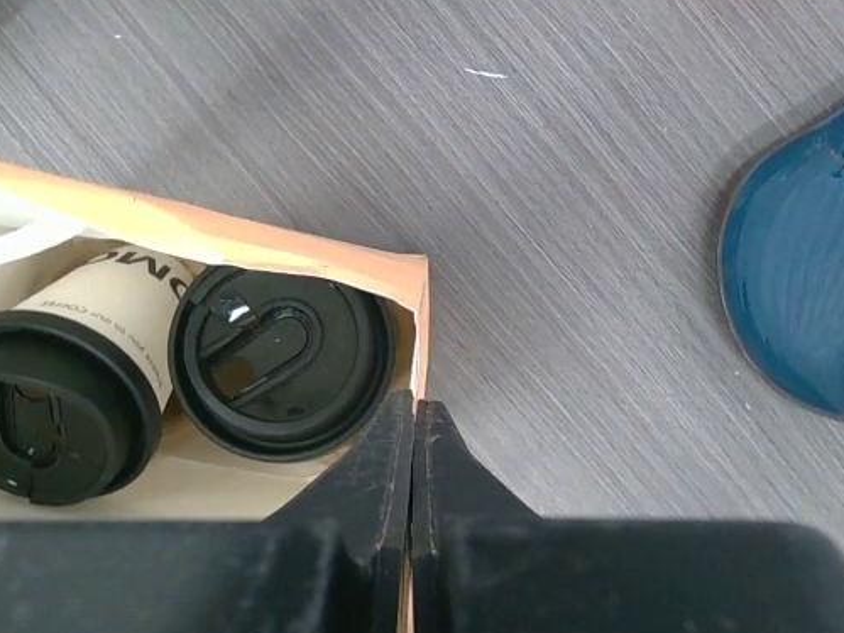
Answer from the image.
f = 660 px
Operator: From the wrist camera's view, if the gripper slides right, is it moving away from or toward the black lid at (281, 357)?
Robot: away from
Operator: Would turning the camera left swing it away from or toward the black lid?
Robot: toward
